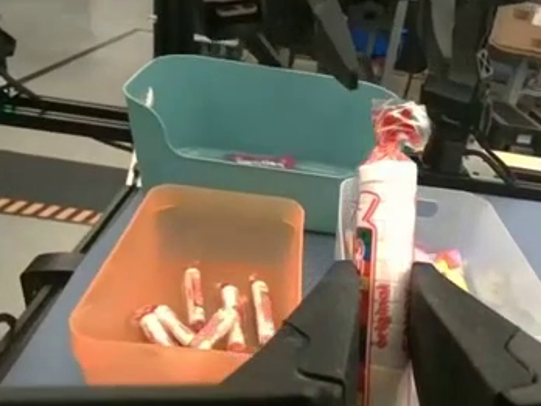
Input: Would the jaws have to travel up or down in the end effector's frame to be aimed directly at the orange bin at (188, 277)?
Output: down
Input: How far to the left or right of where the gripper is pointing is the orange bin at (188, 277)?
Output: left by 13.2 cm
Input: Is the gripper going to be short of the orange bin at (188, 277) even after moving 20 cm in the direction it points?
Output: yes
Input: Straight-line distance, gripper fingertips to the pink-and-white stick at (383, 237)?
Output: 1.3 cm
